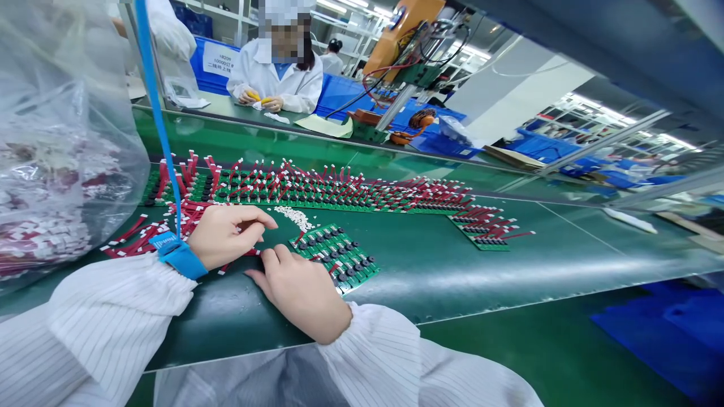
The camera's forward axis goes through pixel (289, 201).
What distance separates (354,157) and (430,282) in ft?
2.494

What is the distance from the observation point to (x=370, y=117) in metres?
0.776

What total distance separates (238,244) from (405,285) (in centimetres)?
26.5

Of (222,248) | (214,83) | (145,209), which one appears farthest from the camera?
(214,83)

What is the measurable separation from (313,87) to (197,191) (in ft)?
3.179

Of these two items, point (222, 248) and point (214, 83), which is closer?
point (222, 248)

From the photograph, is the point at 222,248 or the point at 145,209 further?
the point at 145,209

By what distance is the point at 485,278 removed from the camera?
0.317 m

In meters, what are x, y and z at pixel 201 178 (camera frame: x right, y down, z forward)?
(-0.162, -0.055, 0.328)

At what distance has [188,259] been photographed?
14.9 cm

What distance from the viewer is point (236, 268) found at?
244mm

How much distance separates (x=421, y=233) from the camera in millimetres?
368

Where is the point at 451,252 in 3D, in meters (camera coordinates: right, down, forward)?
(0.319, 0.133, 0.350)

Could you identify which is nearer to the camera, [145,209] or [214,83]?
[145,209]

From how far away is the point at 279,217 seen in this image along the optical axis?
0.997ft

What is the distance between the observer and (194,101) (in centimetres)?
58.9

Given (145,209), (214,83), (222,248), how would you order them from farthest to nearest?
(214,83), (145,209), (222,248)

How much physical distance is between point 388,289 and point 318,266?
0.136 metres

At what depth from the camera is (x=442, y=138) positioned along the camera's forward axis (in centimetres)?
100.0

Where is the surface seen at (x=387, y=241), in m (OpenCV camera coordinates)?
(0.179, 0.096, 0.324)

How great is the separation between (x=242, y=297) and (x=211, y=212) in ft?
0.449

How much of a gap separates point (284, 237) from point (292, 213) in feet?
0.206

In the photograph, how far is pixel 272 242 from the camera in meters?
0.266
